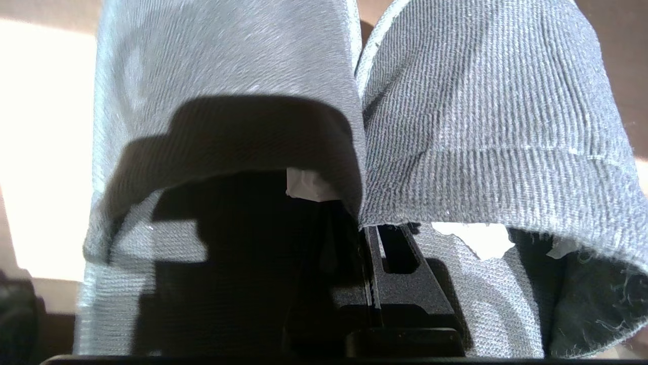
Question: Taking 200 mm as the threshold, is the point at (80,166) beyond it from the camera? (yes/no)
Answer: Yes.

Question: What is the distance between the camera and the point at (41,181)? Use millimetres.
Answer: 408 mm.

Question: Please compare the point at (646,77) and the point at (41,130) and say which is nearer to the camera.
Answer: The point at (41,130).

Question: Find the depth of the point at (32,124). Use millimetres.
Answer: 393 mm.

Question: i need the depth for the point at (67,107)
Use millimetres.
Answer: 394 mm.

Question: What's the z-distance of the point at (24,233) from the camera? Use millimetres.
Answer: 419 mm.

